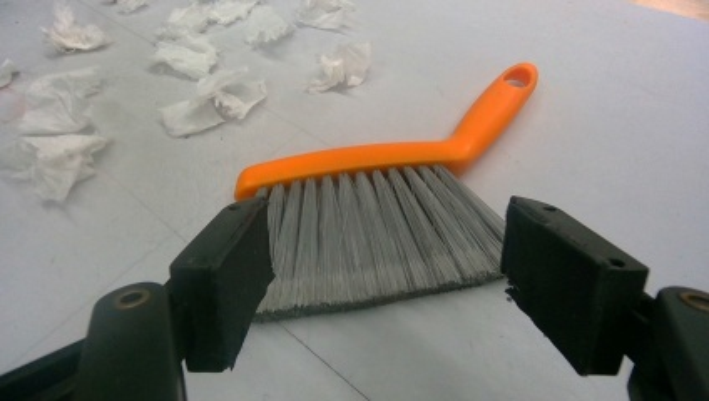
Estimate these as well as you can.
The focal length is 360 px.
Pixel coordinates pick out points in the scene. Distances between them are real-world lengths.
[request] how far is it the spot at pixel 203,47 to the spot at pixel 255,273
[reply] 23.3 cm
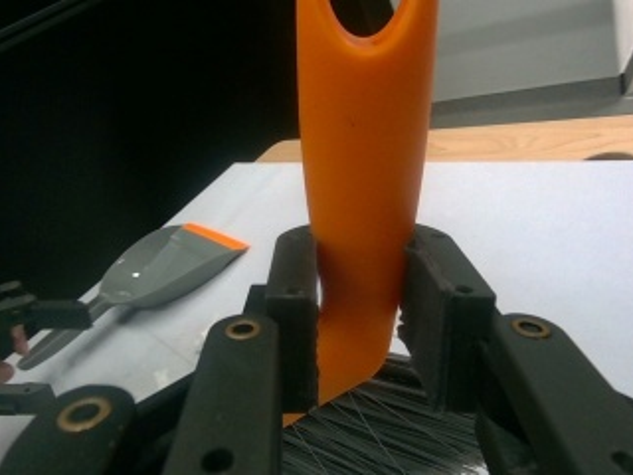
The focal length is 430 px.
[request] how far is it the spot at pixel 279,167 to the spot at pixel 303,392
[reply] 58.4 cm
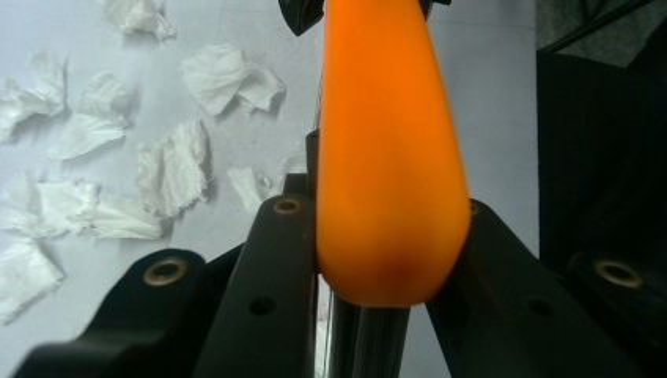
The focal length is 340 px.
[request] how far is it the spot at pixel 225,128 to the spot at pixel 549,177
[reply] 24.9 cm
